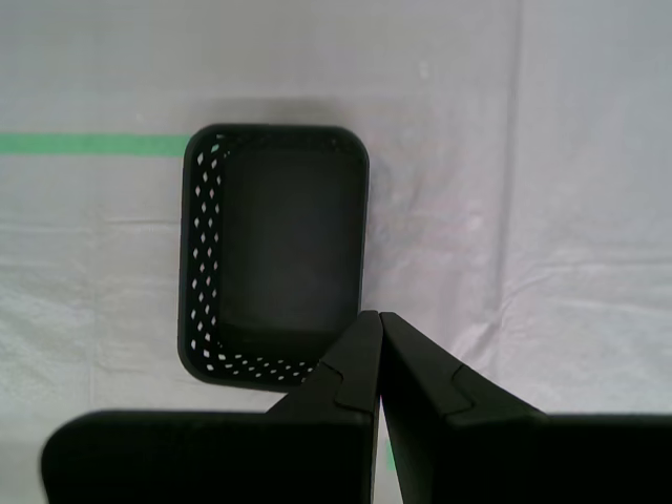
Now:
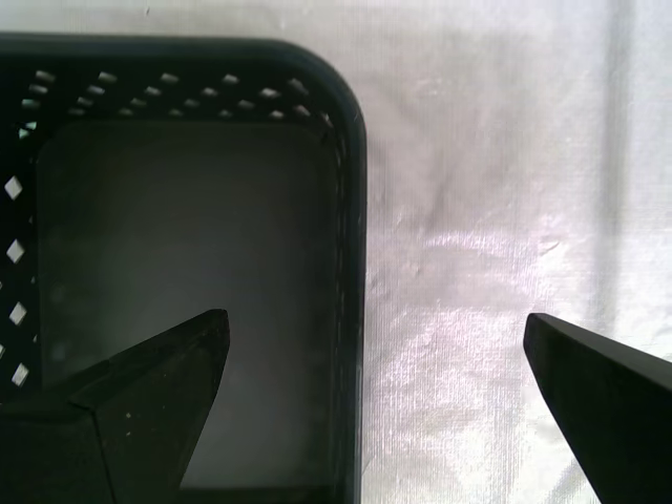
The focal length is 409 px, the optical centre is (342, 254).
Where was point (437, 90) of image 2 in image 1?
[416, 137]
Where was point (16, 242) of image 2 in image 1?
[217, 204]
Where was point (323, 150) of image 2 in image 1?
[359, 166]
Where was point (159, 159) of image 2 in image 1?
[281, 168]
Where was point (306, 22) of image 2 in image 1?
[353, 104]
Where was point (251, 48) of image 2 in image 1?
[327, 130]
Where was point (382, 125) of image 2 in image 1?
[388, 154]
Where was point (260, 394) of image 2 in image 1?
[322, 285]
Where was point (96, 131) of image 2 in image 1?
[253, 155]
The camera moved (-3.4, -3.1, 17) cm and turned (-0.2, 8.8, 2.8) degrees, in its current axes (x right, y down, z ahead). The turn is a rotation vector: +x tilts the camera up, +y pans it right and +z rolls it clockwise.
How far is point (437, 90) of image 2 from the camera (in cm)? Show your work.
In image 1: (416, 137)
Lens distortion: small
Without the rotation = (416, 137) rotated by (0.2, -8.8, -2.8) degrees = (347, 135)
Parallax in x = 347 - 437 = -90 px
Pixels from centre = 347 - 342 = 5 px
Depth = (focal length · move right - pixels from centre · move ahead) / parallax = (409 · (-3.4) - 5 · 17) / (-90) = (-1390.6 - 85) / (-90) = -1475.6 / (-90) = 16.4 cm
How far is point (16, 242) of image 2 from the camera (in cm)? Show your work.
In image 1: (217, 204)
Lens distortion: small
Without the rotation = (217, 204) rotated by (0.2, -8.8, -2.8) degrees = (142, 208)
Parallax in x = 142 - 16 = 126 px
Pixels from centre = 142 - 342 = -200 px
Depth = (focal length · move right - pixels from centre · move ahead) / parallax = (409 · (-3.4) - (-200) · 17) / 126 = (-1390.6 - (-3400)) / 126 = 2009.4 / 126 = 15.9 cm
